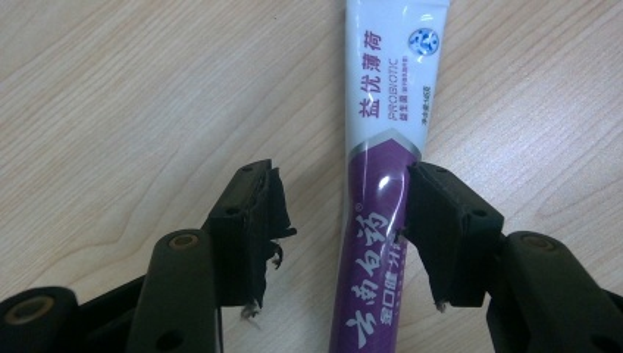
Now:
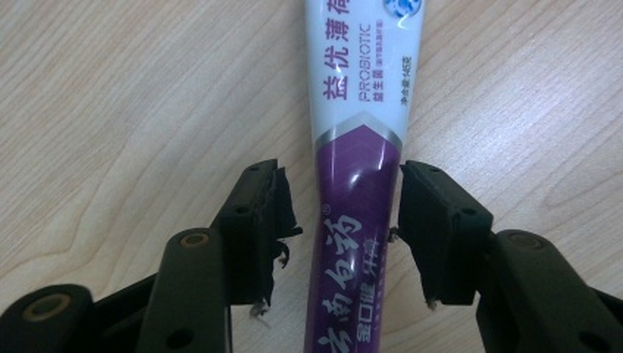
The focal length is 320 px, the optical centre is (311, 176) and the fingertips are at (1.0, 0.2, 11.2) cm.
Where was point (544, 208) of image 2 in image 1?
[538, 217]
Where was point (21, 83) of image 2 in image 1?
[93, 93]
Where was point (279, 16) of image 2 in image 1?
[321, 49]
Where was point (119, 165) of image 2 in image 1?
[172, 166]
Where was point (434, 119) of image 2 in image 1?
[446, 139]
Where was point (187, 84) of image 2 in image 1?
[238, 100]
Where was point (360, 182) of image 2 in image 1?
[387, 186]
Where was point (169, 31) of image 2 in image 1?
[226, 56]
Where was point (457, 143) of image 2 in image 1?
[465, 159]
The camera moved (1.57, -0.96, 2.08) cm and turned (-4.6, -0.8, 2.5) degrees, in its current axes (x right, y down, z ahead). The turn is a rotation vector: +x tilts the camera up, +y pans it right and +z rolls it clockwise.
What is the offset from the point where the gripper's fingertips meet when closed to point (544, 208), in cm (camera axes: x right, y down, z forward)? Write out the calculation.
Match in image 1: (538, 217)
Lens distortion: small
Corrected for the turn = (538, 217) rotated by (4.6, 0.8, -2.5) degrees = (544, 181)
Disparity in y = 181 - 208 = -27 px
Pixels from centre = 181 - 176 = 5 px
Depth = (focal length * move down - pixels from centre * move ahead) / disparity = (320 * (-0.96) - 5 * 2.08) / (-27) = (-307.2 - 10.4) / (-27) = -317.6 / (-27) = 11.8 cm
Right of the camera = (x - centre x) * depth / focal length = (544 - 311) * 11.8 / 320 = 8.6 cm
Down from the camera = (y - centre y) * depth / focal length = (208 - 176) * 11.8 / 320 = 1.2 cm
From the fingertips = (right, down, depth) - fingertips = (8.6, 1.2, 11.8) - (1.0, 0.2, 11.2) = (7.6, 1.0, 0.6) cm
Between the fingers? no
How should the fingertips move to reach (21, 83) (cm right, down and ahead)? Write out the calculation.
Match in image 1: (93, 93)
Lens distortion: small
Corrected for the turn = (93, 93) rotated by (4.6, 0.8, -2.5) degrees = (91, 76)
Disparity in x = 91 - 21 = 70 px
Pixels from centre = 91 - 311 = -220 px
Depth = (focal length * move right - pixels from centre * move ahead) / disparity = (320 * 1.57 - (-220) * 2.08) / 70 = (502.4 - (-457.6)) / 70 = 960 / 70 = 13.7 cm
Right of the camera: about -12.6 cm
Down from the camera: about -4.0 cm
From the fingertips = (right, down, depth) - fingertips = (-12.6, -4.0, 13.7) - (1.0, 0.2, 11.2) = (-13.6, -4.2, 2.5) cm
Between the fingers? no
